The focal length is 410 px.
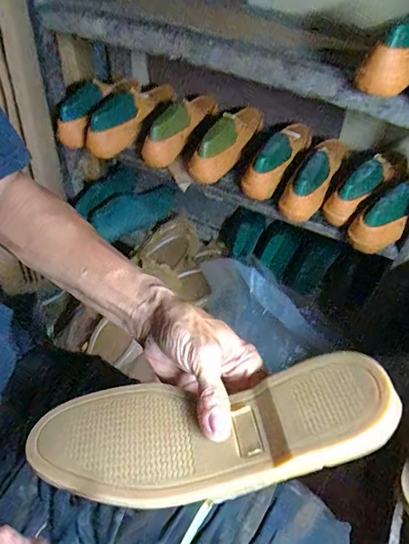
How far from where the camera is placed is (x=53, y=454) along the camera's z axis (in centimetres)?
31.3

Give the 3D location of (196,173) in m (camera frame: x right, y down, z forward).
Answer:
(-0.017, -0.217, 0.908)

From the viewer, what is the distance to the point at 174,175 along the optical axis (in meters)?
0.928

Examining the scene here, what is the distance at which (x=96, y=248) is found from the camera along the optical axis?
416 mm

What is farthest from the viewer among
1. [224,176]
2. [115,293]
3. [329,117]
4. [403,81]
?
[329,117]

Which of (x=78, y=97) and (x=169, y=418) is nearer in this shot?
(x=169, y=418)

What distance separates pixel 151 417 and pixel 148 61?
43.98 inches

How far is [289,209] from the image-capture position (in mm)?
812

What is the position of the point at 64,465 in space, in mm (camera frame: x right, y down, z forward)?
(-104, 144, 305)

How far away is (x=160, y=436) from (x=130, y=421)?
3.0cm

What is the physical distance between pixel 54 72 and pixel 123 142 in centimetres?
20.9

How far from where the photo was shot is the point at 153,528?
0.400 m

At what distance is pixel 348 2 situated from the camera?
2.781 feet

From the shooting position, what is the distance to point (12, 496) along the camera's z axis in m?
0.378

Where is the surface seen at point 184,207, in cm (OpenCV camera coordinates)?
(-5.9, -19.2, 121.5)

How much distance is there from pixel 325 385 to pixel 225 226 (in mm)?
895

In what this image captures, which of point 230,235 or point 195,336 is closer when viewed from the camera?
point 195,336

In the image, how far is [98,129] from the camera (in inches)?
37.55

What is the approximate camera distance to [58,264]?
41.8 centimetres

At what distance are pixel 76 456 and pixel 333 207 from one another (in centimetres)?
66.7

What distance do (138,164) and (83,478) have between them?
81.4 centimetres

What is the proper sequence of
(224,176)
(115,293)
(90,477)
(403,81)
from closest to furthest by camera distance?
(90,477), (115,293), (403,81), (224,176)

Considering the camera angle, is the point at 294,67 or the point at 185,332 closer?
the point at 185,332
